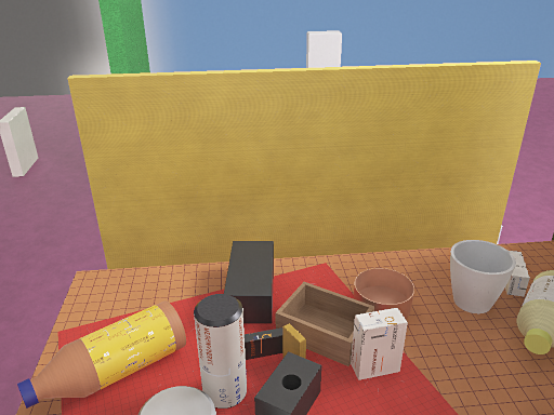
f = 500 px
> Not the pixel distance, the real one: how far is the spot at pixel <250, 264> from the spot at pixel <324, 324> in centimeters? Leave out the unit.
14.2
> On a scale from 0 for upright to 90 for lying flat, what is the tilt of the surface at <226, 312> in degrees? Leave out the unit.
88
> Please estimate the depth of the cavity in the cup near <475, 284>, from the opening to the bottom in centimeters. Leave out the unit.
7.5
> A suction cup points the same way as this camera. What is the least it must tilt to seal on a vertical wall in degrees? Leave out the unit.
29
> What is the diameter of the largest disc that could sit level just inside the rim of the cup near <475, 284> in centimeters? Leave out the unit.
7.9
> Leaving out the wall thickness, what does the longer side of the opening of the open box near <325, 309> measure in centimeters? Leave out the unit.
9.8
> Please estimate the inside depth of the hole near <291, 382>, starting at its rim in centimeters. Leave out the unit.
1.7
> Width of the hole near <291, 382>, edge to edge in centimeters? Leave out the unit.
2.2
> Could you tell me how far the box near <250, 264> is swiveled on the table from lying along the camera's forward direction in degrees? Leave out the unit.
1
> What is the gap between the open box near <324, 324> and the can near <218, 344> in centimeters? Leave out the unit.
8.8
